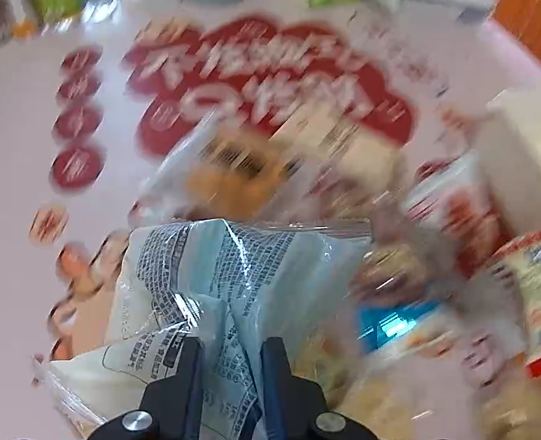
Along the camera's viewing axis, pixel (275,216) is 290 millimeters out.
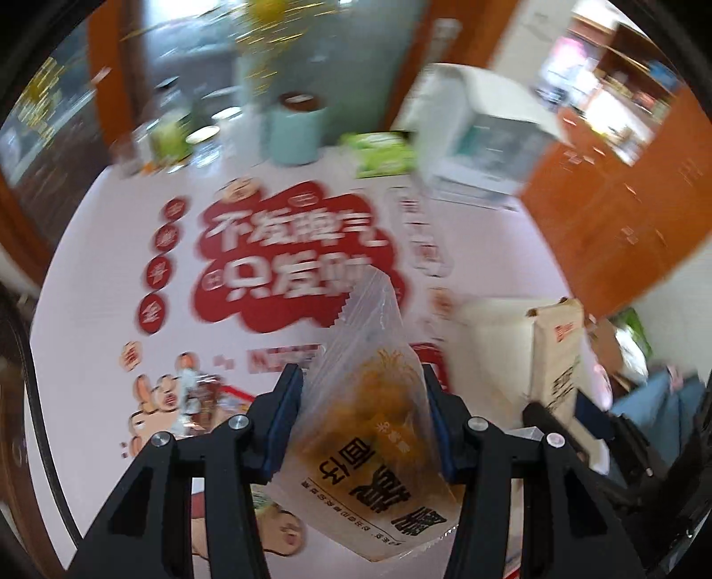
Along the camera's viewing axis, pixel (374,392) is 80 millimeters out.
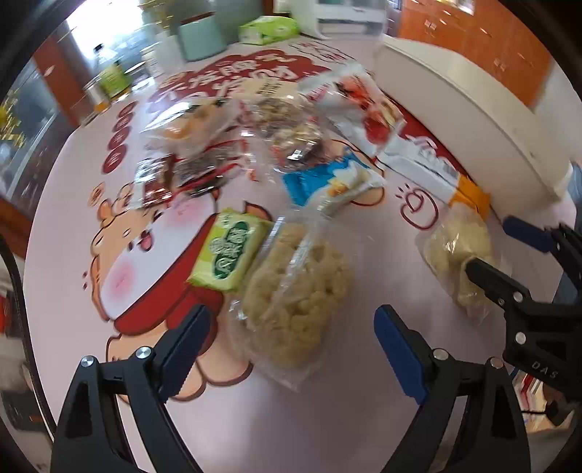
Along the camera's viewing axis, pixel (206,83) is 310 millimeters out.
